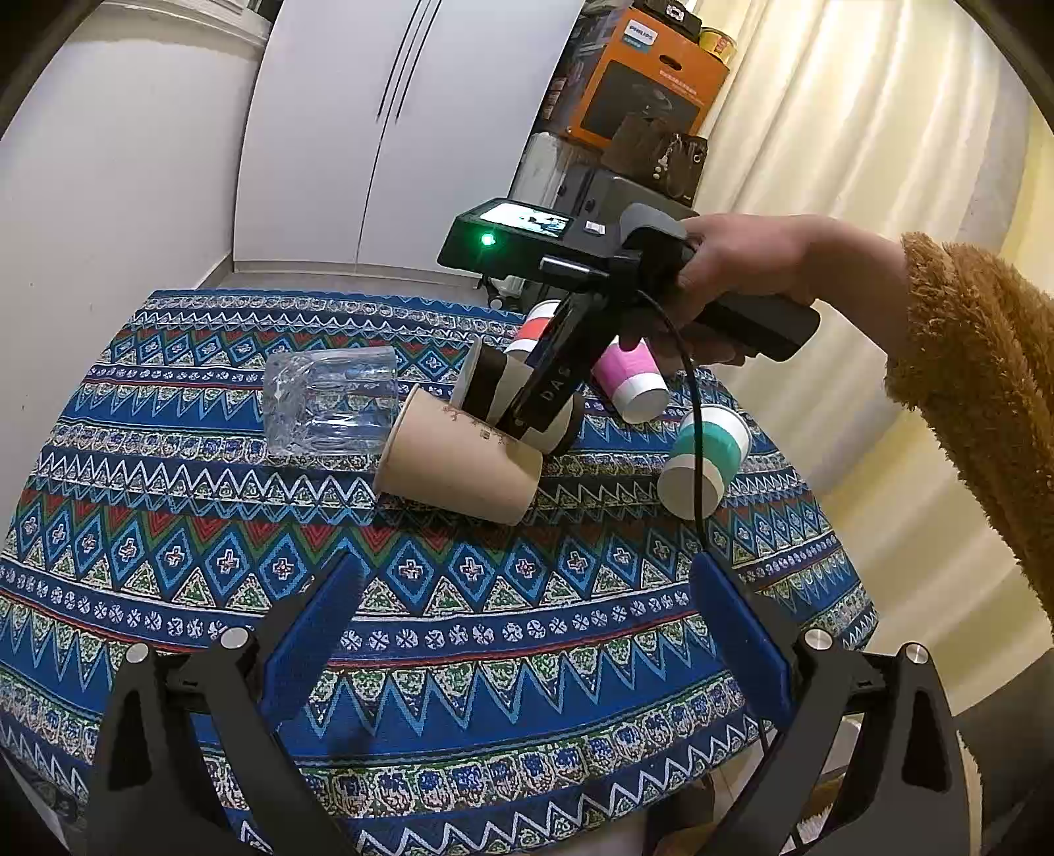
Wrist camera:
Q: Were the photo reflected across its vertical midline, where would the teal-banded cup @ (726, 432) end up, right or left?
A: left
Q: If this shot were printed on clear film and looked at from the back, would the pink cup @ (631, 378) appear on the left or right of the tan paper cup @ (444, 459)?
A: left
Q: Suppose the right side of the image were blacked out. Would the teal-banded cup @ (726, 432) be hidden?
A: yes
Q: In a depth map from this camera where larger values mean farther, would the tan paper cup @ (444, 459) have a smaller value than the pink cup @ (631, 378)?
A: yes
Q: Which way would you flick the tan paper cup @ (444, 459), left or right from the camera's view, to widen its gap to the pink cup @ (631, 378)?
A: left
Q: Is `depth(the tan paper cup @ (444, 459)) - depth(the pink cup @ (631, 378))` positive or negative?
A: negative
